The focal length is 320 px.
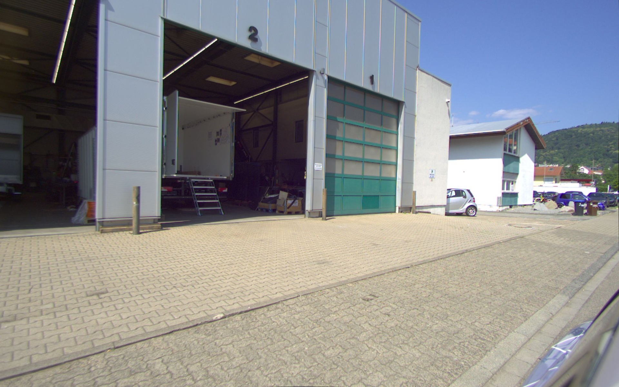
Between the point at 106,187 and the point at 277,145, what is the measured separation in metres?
16.6

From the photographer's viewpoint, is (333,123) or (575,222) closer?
(333,123)

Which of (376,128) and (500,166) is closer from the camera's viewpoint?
(376,128)

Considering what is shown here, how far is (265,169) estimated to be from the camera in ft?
77.5

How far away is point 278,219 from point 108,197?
471 cm

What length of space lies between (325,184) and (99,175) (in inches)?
271

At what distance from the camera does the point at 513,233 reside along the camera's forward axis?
401 inches

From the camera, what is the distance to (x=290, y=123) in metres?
21.8

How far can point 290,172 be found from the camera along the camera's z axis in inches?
922

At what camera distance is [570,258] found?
7.12 m

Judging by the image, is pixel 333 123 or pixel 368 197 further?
pixel 368 197

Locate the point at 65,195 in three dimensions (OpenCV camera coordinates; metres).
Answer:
(-9.19, 0.21, 12.27)

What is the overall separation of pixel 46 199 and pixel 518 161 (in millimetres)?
29626

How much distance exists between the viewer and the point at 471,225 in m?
11.8

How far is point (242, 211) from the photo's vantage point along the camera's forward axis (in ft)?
40.5

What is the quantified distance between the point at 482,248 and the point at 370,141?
6.41m

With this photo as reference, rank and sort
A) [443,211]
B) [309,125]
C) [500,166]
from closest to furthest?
1. [309,125]
2. [443,211]
3. [500,166]

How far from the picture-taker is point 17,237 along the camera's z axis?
5931mm

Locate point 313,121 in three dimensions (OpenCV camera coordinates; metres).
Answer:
(0.27, -2.18, 10.54)

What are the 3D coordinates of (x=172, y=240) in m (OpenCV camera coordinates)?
(-2.71, 0.98, 6.52)

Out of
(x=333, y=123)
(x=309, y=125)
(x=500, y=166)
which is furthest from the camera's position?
(x=500, y=166)

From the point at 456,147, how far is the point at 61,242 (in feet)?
82.4

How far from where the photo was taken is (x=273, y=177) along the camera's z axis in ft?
74.8
